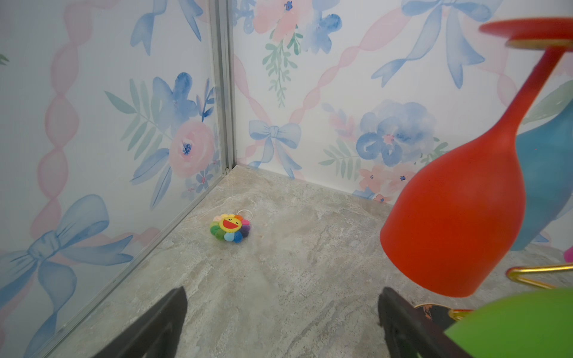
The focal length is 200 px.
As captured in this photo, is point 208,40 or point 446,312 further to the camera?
point 208,40

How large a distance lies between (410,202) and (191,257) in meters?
0.314

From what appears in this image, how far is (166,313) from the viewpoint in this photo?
7.8 centimetres

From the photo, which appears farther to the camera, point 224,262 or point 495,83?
point 495,83

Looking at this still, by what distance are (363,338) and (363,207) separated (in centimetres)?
26.3

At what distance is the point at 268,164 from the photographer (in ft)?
1.879

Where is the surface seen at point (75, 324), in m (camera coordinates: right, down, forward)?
(-0.260, 0.165, 0.252)

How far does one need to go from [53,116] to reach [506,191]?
0.405 m

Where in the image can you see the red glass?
(459, 210)

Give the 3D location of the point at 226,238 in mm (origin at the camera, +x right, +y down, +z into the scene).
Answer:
(-92, 85, 336)

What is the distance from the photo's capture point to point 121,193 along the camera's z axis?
1.019ft

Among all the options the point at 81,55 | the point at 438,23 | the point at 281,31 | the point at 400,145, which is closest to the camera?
the point at 81,55

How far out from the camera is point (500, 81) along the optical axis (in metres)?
0.350

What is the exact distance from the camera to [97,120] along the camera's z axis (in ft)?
0.838

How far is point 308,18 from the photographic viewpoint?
0.388 m

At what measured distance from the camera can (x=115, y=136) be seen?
0.282 meters

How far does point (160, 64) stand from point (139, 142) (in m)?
0.124

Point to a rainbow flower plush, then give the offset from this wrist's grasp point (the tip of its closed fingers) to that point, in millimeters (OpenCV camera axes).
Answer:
(230,227), offset (-91, 22, 262)

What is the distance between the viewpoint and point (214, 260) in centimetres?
32.5

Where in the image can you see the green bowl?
(511,325)
